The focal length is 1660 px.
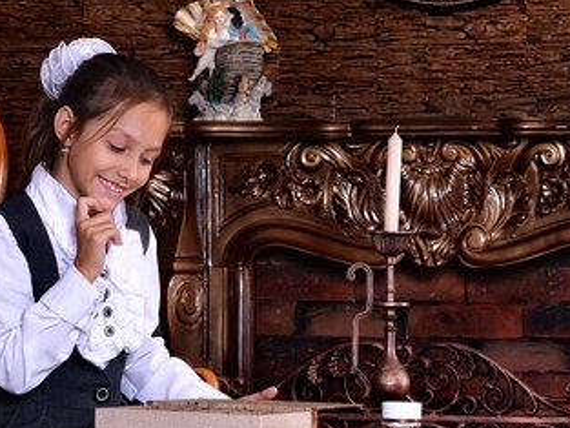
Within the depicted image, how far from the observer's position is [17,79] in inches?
183

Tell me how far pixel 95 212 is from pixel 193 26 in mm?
1779

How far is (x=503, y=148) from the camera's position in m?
4.05

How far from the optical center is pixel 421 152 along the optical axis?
4.09 metres

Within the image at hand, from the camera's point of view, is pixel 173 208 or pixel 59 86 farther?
pixel 173 208

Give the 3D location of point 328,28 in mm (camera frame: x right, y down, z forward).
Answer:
(118, -500, 4483)

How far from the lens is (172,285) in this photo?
421 centimetres

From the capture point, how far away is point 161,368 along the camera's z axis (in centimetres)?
297

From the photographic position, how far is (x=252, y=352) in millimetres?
4234

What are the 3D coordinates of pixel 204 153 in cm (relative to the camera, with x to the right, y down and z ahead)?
(-20, -15, 422)

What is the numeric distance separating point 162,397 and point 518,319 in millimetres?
1399

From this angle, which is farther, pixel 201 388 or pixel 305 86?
pixel 305 86

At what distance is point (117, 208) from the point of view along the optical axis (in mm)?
3023

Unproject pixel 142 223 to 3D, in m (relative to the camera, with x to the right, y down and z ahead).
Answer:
(-0.26, 0.02, 3.08)

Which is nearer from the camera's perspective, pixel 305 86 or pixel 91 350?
pixel 91 350

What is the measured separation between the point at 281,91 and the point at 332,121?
17.7 inches

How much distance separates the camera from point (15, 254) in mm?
2760

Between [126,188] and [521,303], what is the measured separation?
5.07 ft

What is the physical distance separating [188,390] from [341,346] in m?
1.22

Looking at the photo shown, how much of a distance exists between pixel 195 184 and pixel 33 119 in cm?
124

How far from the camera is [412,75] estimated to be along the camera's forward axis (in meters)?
4.43
